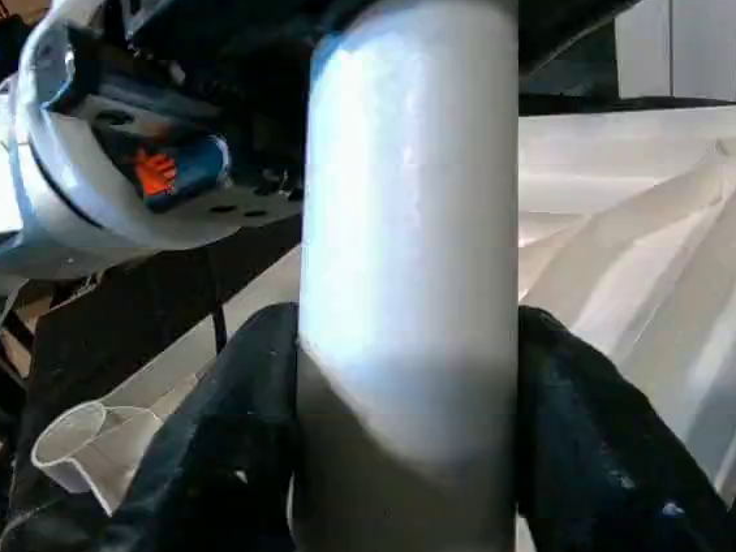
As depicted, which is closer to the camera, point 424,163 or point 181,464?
point 181,464

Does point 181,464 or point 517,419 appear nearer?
point 181,464

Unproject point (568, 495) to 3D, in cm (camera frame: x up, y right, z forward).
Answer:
(-3.1, 2.8, 7.1)

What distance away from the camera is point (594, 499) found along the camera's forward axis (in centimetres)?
6.5

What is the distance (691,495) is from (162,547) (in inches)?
2.43

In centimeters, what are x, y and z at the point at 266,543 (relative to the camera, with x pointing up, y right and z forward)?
(-3.7, -1.4, 6.9)

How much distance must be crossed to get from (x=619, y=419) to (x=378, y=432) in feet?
0.113

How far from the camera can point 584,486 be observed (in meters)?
0.067

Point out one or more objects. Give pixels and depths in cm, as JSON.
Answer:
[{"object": "leg", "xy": [408, 212], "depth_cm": 8.5}]

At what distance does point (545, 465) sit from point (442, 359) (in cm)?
2.2

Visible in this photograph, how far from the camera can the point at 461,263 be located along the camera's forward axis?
83 millimetres

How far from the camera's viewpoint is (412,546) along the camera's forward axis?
0.077m

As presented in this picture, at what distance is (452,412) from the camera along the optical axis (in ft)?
0.258

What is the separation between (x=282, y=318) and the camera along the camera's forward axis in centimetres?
9.5

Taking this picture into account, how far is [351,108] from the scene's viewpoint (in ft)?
0.302

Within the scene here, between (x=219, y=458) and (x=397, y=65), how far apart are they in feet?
0.227

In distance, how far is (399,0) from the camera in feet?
0.301
